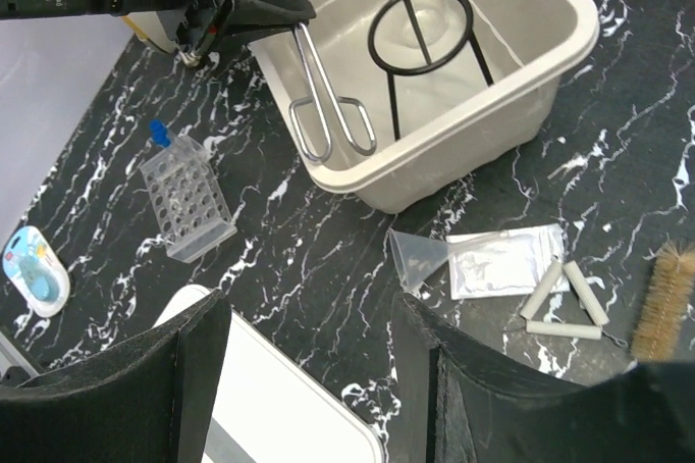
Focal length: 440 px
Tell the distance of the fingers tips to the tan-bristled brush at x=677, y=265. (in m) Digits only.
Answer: 0.321
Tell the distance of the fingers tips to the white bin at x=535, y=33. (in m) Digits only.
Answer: 0.310
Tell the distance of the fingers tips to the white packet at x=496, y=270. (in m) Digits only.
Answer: 0.287
